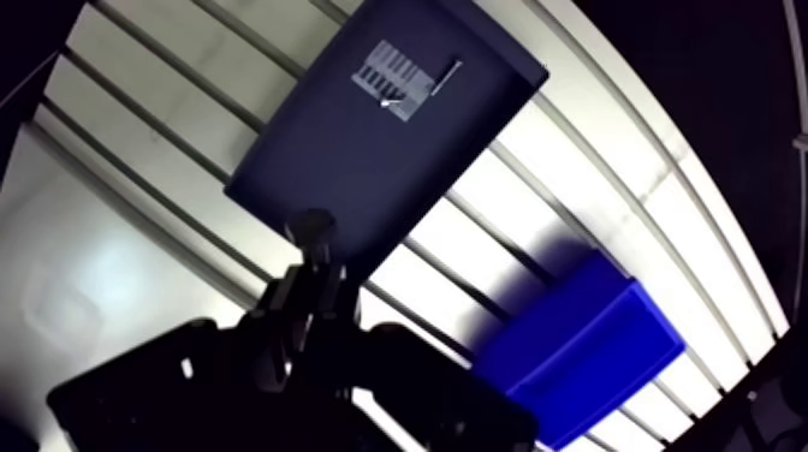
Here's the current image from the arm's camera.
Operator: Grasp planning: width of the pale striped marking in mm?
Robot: Something like 35 mm.
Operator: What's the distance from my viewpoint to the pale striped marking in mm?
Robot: 306 mm, roughly.
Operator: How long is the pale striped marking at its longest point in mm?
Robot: Approximately 50 mm.
